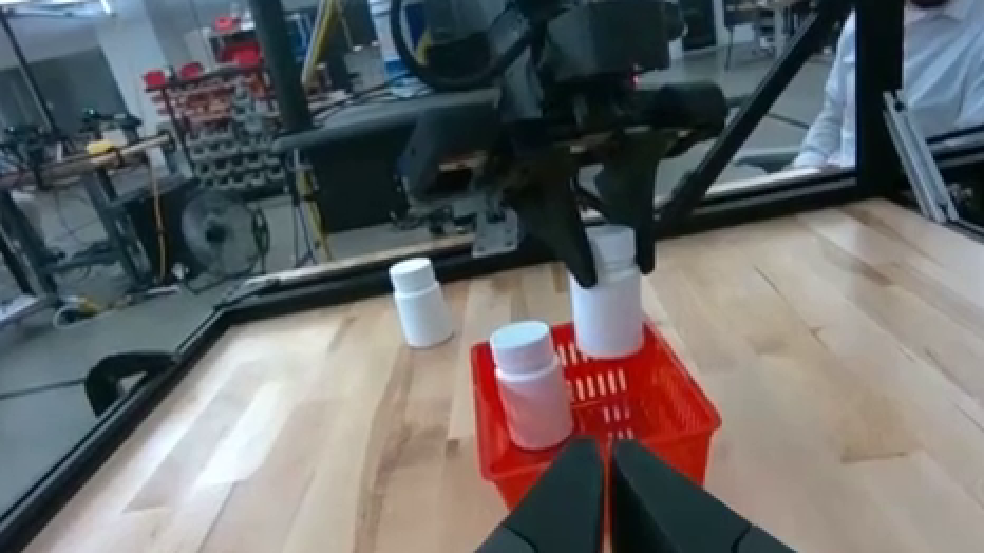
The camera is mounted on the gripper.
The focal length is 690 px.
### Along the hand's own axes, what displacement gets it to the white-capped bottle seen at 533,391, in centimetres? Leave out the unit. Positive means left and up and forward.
[1.6, -9.2, 24.3]

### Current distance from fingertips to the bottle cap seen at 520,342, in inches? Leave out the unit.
10.3

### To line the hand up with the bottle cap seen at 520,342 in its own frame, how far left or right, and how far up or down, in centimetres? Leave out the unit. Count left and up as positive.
[2.3, -6.7]

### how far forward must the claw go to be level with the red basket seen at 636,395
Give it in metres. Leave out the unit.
0.282

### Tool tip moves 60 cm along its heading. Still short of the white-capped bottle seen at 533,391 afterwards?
no

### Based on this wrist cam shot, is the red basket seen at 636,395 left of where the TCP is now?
no

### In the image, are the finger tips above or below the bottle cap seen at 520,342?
below

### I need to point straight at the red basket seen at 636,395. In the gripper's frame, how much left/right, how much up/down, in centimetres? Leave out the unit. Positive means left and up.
[-4.6, -11.2]

